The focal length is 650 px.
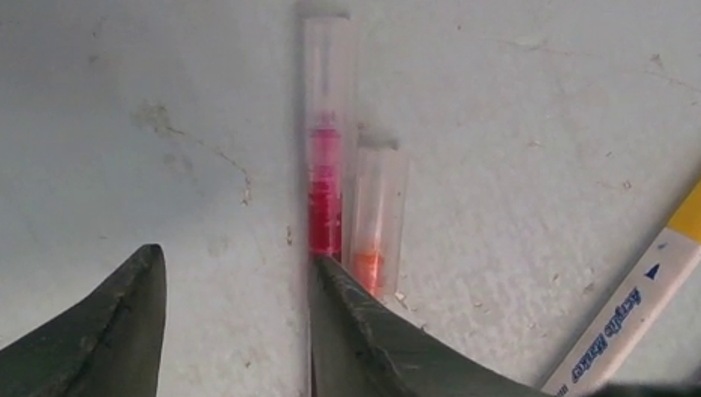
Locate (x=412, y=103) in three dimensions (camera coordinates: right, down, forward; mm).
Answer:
(17, -28, 192)

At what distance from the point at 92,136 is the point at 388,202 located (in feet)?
0.291

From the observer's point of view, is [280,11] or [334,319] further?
[280,11]

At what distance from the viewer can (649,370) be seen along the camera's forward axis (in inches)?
8.60

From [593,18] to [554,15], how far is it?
11 millimetres

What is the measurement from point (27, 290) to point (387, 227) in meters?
0.110

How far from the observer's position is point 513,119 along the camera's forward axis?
0.198 m

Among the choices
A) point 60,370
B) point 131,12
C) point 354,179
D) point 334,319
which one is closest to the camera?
point 60,370

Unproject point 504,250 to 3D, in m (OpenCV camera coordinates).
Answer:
(0.045, 0.016, 0.205)

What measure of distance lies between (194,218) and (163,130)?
0.028 metres

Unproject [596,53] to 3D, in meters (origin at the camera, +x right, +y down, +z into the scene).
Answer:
(0.069, -0.042, 0.198)

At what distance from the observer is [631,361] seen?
219mm

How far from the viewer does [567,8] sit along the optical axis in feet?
0.638

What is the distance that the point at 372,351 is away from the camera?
0.092 meters

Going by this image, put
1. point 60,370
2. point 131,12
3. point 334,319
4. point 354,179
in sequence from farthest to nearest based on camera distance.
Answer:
point 354,179 → point 131,12 → point 334,319 → point 60,370

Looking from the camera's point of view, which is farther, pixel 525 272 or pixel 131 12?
pixel 525 272

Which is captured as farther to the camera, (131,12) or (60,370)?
(131,12)

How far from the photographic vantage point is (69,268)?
7.18 inches

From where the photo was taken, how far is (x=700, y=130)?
0.684 feet

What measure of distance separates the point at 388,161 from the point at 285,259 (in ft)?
0.138

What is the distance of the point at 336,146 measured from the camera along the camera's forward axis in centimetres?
18.3

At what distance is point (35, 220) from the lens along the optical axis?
0.178m

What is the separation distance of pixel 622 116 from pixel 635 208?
28 millimetres
